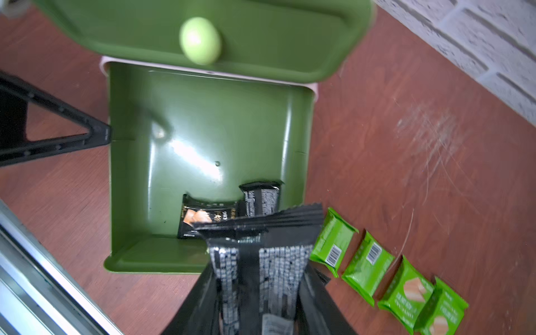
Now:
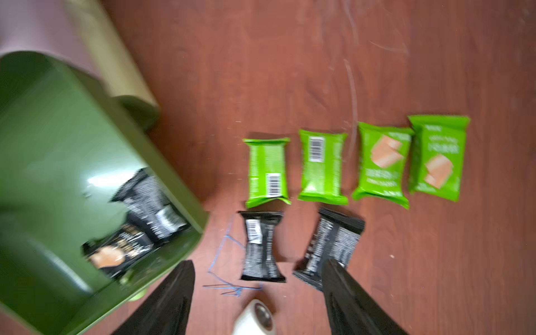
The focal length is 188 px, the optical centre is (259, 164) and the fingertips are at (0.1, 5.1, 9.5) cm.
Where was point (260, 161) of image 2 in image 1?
[333, 231]
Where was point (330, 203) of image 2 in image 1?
[360, 296]
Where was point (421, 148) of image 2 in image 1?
[436, 304]
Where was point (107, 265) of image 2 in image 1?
[190, 224]
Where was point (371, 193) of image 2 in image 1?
[393, 311]
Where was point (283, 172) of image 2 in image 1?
[344, 252]
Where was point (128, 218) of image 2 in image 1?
[239, 205]
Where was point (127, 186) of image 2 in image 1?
[257, 183]
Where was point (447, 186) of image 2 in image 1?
out of view
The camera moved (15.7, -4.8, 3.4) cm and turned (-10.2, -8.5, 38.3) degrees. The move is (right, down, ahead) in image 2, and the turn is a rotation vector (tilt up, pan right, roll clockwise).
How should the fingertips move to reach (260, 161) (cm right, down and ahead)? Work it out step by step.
Match in image 1: (333, 231)
Lens distortion: small
Without the rotation = (333, 231) rotated by (10.2, 8.5, -38.3) degrees = (381, 129)
Shift in x = 381 - 260 = 121 px
Pixels from centre = 381 - 259 = 122 px
Depth = (focal length * move right - pixels from centre * move ahead) / shift = (188 * 15.7 - 122 * 3.4) / 121 = (2951.6 - 414.8) / 121 = 2536.8 / 121 = 21.0 cm
Right of the camera = (x - centre x) * depth / focal length = (260 - 259) * 21.0 / 188 = 0.1 cm
Down from the camera = (y - centre y) * depth / focal length = (161 - 164) * 21.0 / 188 = -0.3 cm
Offset = (right, down, depth) - fingertips = (0.1, -0.3, 21.0) - (0.1, 5.1, 9.5) = (0.0, -5.4, 11.5) cm
Between the fingers? no
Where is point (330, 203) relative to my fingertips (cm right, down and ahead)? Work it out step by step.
Match in image 1: (360, 296)
Lens distortion: small
Without the rotation = (360, 296) rotated by (10.2, 8.5, -38.3) degrees = (444, 165)
Shift in x = 444 - 330 = 114 px
Pixels from centre = 444 - 259 = 185 px
Depth = (focal length * move right - pixels from centre * move ahead) / shift = (188 * 15.7 - 185 * 3.4) / 114 = (2951.6 - 629) / 114 = 2322.6 / 114 = 20.4 cm
Right of the camera ≈ 7.7 cm
Down from the camera ≈ 3.9 cm
Offset = (right, down, depth) - fingertips = (7.7, 3.9, 20.4) - (0.1, 5.1, 9.5) = (7.6, -1.2, 10.9) cm
Between the fingers? no
